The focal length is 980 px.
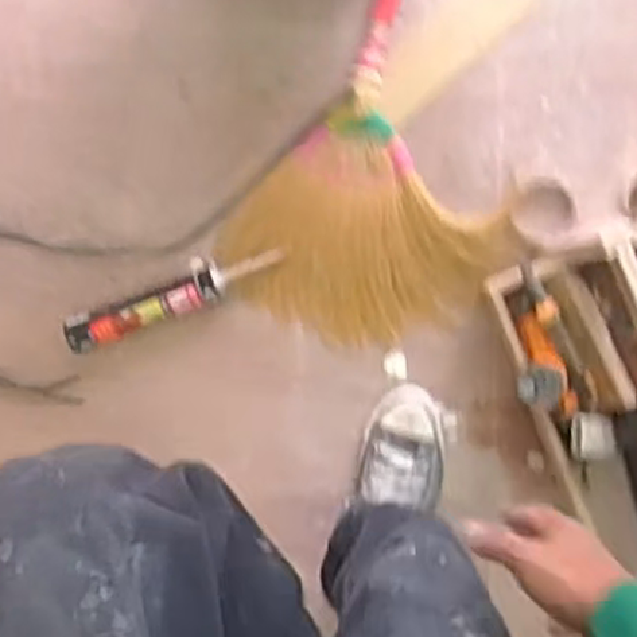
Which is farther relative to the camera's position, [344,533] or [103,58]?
[103,58]

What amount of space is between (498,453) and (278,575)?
439 mm

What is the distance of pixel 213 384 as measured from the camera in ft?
4.121

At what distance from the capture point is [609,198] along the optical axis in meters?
1.228

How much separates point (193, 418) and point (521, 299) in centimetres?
43.6

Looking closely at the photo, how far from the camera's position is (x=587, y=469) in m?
1.231

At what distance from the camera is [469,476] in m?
1.301

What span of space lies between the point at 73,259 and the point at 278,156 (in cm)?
30.0

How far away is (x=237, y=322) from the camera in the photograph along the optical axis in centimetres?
124.1

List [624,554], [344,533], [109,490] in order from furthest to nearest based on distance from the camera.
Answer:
[624,554] > [344,533] > [109,490]

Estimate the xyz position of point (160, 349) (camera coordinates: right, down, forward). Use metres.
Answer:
(-0.204, 0.040, 1.269)

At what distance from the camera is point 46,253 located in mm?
1271

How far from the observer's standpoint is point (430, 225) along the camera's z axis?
124.3 cm

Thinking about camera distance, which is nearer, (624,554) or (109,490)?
(109,490)

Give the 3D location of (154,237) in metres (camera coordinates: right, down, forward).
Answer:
(-0.214, -0.105, 1.268)

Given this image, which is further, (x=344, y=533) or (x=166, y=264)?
(x=166, y=264)

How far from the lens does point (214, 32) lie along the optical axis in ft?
4.072

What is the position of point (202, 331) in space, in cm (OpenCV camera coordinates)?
(-14.8, 1.7, 124.9)

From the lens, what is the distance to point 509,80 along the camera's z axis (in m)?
1.221

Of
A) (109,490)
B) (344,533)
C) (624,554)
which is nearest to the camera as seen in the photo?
(109,490)

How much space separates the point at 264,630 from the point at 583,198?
0.654 m

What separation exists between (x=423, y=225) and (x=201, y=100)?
32.7 cm

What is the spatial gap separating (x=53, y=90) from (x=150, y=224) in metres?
0.216
